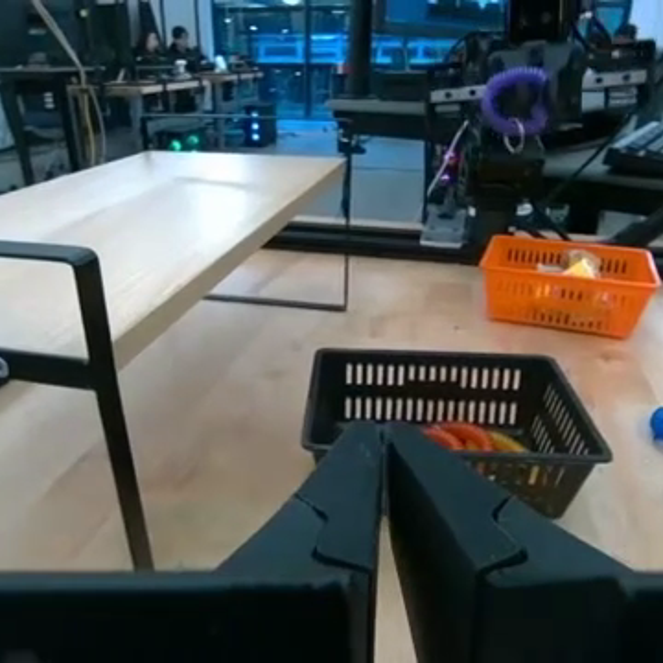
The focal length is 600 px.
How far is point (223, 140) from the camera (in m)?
3.99
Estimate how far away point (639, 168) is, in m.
0.88
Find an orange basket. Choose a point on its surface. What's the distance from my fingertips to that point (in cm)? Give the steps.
Where the fingertips would meet: at (376, 441), depth ≈ 11.0 cm
Orange basket: at (535, 297), depth ≈ 55.6 cm
Forward = object depth - fingertip depth = 55.6 - 11.0 = 44.6 cm
Right of the fingertips ≈ 18.9 cm
Down from the fingertips ≈ -5.6 cm
Straight-line distance = √(forward² + right² + down²) = √(44.6² + 18.9² + (-5.6)²) = 48.8 cm
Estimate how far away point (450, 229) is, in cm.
77.2
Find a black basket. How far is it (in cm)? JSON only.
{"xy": [503, 393], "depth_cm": 39.9}
